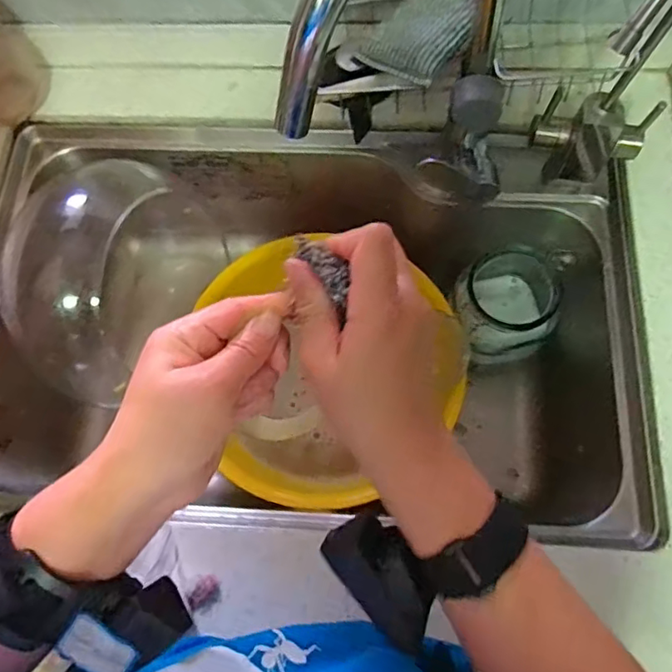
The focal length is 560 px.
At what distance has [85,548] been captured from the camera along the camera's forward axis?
258 mm

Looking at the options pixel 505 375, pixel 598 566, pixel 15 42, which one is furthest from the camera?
pixel 505 375

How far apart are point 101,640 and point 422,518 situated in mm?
165

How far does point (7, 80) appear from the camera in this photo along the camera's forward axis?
62.6cm

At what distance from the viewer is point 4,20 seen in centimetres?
58.2

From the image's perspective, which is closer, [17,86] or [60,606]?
[60,606]

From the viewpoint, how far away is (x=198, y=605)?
0.459 m

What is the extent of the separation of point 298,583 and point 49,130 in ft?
1.818

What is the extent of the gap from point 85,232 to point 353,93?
0.994 ft

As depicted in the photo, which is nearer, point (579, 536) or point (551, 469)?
point (579, 536)

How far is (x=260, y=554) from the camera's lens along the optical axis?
18.61 inches

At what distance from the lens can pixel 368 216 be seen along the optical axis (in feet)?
2.327

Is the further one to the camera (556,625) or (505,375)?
(505,375)

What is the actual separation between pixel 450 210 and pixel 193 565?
0.481m

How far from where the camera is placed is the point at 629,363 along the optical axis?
1.728 feet

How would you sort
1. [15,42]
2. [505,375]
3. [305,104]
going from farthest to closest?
[505,375]
[15,42]
[305,104]

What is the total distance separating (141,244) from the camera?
0.762m

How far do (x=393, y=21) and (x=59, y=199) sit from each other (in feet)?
1.197

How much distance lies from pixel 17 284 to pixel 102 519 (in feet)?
1.291

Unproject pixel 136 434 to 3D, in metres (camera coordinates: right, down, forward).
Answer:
(-0.092, 0.045, 0.259)

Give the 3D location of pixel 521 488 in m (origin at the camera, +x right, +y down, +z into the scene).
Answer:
(0.228, 0.187, 0.688)

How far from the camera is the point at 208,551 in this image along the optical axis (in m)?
0.475

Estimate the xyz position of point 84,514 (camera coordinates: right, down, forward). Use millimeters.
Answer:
(-114, 81, 253)
